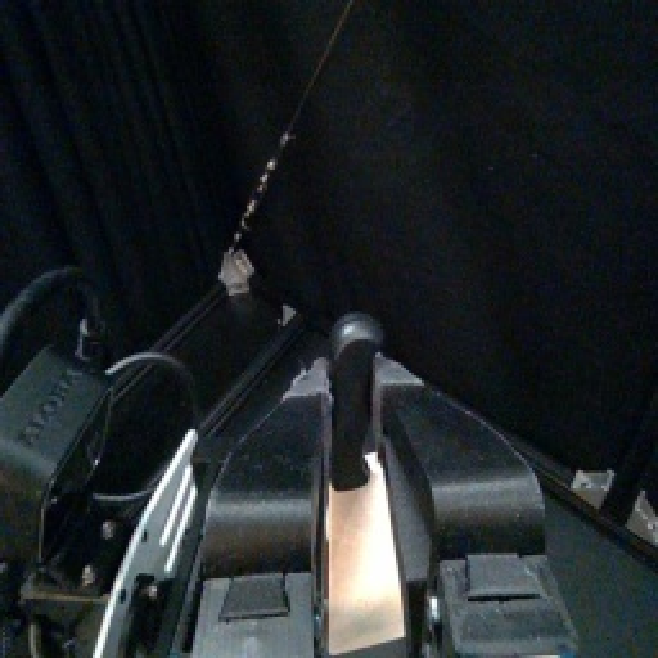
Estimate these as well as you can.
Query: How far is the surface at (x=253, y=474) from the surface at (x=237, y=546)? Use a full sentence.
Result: In the real scene, the surface at (x=253, y=474) and the surface at (x=237, y=546) are separated by 1.1 cm, point to point.
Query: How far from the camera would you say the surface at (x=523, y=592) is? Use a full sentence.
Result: The camera depth at the surface at (x=523, y=592) is 6.9 cm.
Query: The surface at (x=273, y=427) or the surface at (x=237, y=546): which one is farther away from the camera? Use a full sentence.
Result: Of the two, the surface at (x=273, y=427) and the surface at (x=237, y=546), the farther is the surface at (x=273, y=427).
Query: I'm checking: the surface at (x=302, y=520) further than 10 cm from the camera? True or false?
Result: false
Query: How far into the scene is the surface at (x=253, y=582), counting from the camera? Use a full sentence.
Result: The range from the camera to the surface at (x=253, y=582) is 7.2 cm.
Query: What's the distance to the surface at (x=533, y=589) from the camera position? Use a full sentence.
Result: The range from the camera to the surface at (x=533, y=589) is 6.9 cm.
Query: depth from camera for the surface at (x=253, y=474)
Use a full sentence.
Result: The depth of the surface at (x=253, y=474) is 8.0 cm.
